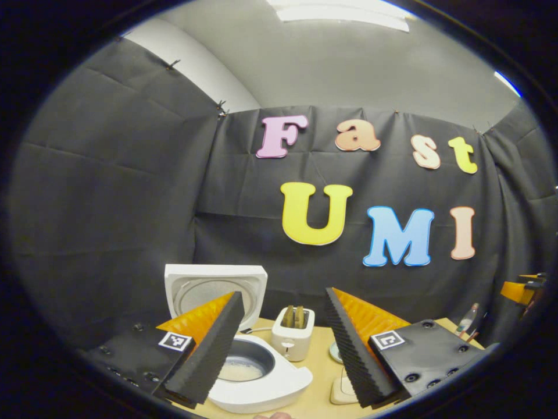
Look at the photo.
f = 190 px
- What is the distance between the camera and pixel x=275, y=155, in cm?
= 100
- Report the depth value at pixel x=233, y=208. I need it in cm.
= 99
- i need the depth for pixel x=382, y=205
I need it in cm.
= 79
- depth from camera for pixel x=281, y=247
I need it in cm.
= 89
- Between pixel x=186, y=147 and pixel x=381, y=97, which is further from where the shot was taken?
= pixel x=381, y=97
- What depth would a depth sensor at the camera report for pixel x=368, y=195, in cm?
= 82
